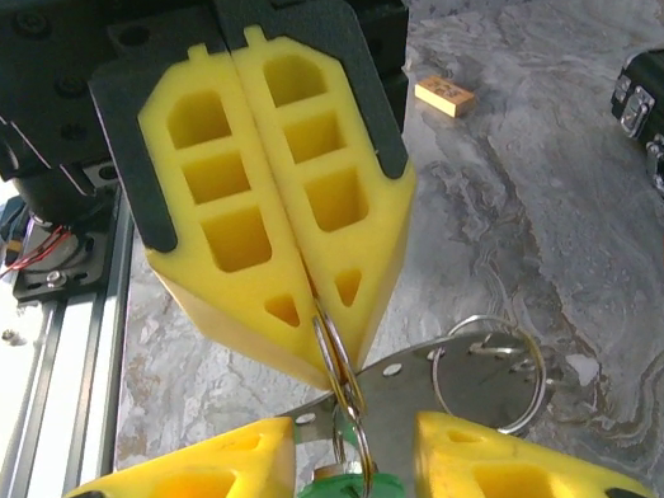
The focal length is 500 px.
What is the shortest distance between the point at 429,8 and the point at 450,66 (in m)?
0.18

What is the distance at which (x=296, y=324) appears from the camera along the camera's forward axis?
9.0 cm

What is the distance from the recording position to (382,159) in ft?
0.31

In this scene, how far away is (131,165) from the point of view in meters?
0.09

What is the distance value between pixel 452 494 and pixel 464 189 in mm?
386

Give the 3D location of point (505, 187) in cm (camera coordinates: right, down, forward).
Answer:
(15.1, -5.3, 42.4)

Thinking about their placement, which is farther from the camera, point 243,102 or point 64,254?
point 64,254

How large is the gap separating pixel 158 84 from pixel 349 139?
0.124ft

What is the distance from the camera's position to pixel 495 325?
1.087 ft

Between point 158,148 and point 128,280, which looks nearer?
point 158,148

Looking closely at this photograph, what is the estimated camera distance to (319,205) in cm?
9.7

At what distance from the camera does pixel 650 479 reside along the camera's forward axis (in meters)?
0.26

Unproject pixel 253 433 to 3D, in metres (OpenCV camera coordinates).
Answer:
(-0.013, 0.031, 0.084)

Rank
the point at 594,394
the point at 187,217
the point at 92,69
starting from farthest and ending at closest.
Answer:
the point at 594,394, the point at 92,69, the point at 187,217

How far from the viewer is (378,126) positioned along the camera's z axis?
9.5 cm

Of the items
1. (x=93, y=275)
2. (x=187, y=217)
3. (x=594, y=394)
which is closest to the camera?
(x=187, y=217)

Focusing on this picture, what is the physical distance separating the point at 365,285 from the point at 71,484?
285 mm

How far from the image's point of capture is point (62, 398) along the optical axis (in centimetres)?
32.9

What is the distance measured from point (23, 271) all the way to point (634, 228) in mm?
484

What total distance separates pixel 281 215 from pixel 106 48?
5.7cm

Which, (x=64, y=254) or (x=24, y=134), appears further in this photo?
(x=64, y=254)

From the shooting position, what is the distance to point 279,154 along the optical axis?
92 mm

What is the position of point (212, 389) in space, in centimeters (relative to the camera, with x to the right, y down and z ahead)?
(-7.7, 9.0, 32.1)
